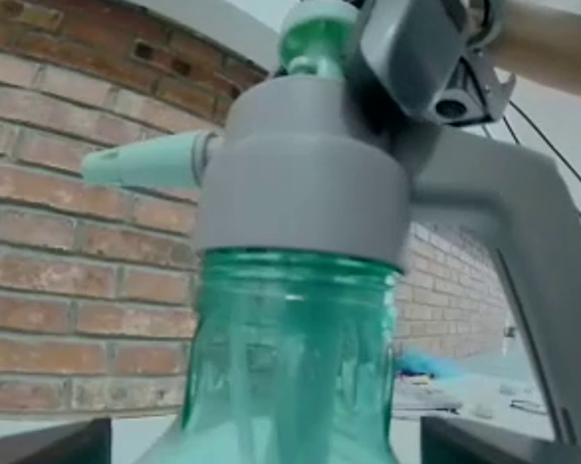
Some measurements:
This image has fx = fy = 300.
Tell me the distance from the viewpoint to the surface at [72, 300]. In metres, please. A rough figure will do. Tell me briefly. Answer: Along the camera's viewing axis, the surface at [72, 300] is 0.36 m out.
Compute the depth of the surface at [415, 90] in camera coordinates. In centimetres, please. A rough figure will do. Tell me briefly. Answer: In camera coordinates, the surface at [415, 90] has a depth of 10 cm.
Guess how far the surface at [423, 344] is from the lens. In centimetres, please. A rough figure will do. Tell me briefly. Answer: The distance from the camera to the surface at [423, 344] is 102 cm.
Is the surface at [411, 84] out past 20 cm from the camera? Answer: no
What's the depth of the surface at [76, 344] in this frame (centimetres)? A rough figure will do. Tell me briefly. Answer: Looking through the camera, the surface at [76, 344] is about 35 cm away.
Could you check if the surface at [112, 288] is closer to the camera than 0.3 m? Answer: no
